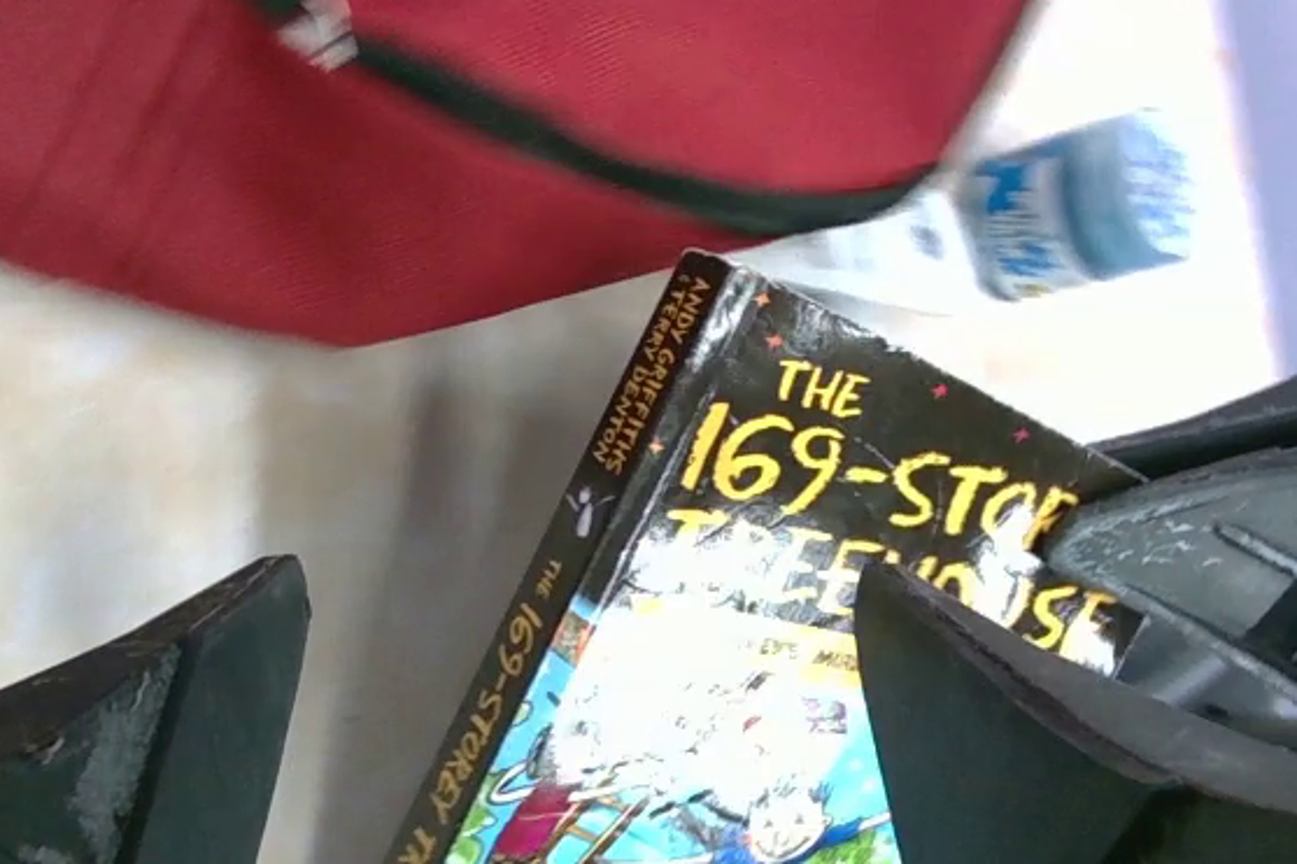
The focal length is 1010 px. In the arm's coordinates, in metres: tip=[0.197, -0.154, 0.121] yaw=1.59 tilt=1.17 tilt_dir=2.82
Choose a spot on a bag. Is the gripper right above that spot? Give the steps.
Bag: at (634, 80)
Where the gripper would land: (288, 607)
Offset right in the picture ~ 0.038 m
Offset up in the picture ~ 0.110 m
Picture right, in the arm's axes = (cos(yaw), sin(yaw)) = (cos(1.59), sin(1.59)) = (-0.019, 1.000)
Picture up, in the arm's axes = (-sin(yaw), cos(yaw)) = (-1.000, -0.019)
Move = offset right * picture right + offset up * picture up = 0.038 * (-0.019, 1.000) + 0.110 * (-1.000, -0.019) = (-0.111, 0.036) m
Goal = tip + move = (0.197, -0.154) + (-0.111, 0.036) = (0.086, -0.118) m
Distance to move = sqrt((-0.111)**2 + 0.036**2) = 0.117 m
Lined up (within 0.02 m)? 0.117 >= 0.02, so no
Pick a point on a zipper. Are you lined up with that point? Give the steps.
Zipper: at (757, 213)
Where the gripper would land: (288, 607)
Offset right in the picture ~ 0.073 m
Offset up in the picture ~ 0.089 m
Picture right, in the arm's axes = (cos(yaw), sin(yaw)) = (cos(1.59), sin(1.59)) = (-0.019, 1.000)
Picture up, in the arm's axes = (-sin(yaw), cos(yaw)) = (-1.000, -0.019)
Move = offset right * picture right + offset up * picture up = 0.073 * (-0.019, 1.000) + 0.089 * (-1.000, -0.019) = (-0.090, 0.071) m
Goal = tip + move = (0.197, -0.154) + (-0.090, 0.071) = (0.107, -0.083) m
Distance to move = sqrt((-0.090)**2 + 0.071**2) = 0.115 m
Lined up (within 0.02 m)? 0.115 >= 0.02, so no
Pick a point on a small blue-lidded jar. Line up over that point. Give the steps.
Small blue-lidded jar: at (1081, 201)
Where the gripper would land: (288, 607)
Offset right in the picture ~ 0.290 m
Offset up in the picture ~ 0.163 m
Picture right, in the arm's axes = (cos(yaw), sin(yaw)) = (cos(1.59), sin(1.59)) = (-0.019, 1.000)
Picture up, in the arm's axes = (-sin(yaw), cos(yaw)) = (-1.000, -0.019)
Move = offset right * picture right + offset up * picture up = 0.290 * (-0.019, 1.000) + 0.163 * (-1.000, -0.019) = (-0.169, 0.287) m
Goal = tip + move = (0.197, -0.154) + (-0.169, 0.287) = (0.028, 0.133) m
Distance to move = sqrt((-0.169)**2 + 0.287**2) = 0.333 m
Lined up already (within 0.02 m)? 0.333 >= 0.02, so no
